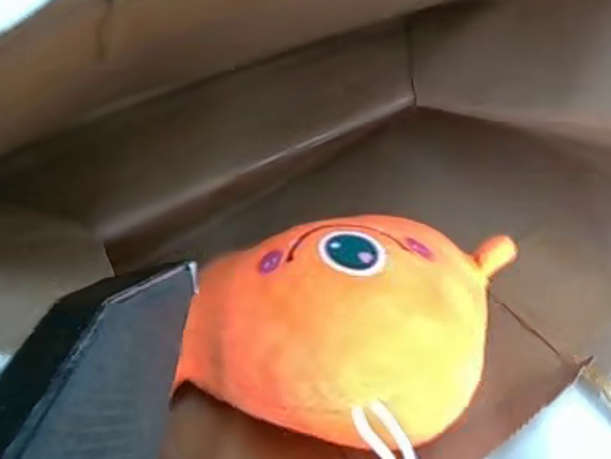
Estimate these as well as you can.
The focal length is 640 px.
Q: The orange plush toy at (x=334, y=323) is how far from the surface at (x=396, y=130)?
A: 128 mm.
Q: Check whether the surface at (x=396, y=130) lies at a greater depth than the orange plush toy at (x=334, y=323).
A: Yes.
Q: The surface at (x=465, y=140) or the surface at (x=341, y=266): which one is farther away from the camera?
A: The surface at (x=465, y=140).
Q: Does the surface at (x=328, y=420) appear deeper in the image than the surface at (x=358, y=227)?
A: No.
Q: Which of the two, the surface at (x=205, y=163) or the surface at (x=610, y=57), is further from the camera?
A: The surface at (x=205, y=163).
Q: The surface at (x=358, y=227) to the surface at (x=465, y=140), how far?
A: 90 mm.
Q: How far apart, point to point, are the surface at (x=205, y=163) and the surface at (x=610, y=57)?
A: 138 mm.
